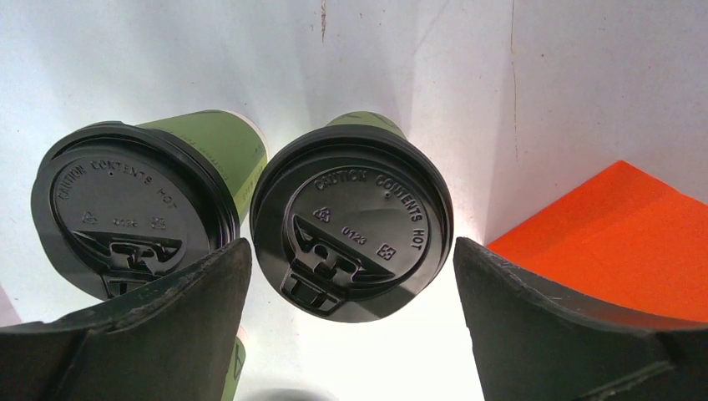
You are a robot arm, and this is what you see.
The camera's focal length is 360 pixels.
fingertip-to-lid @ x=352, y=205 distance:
0.8 in
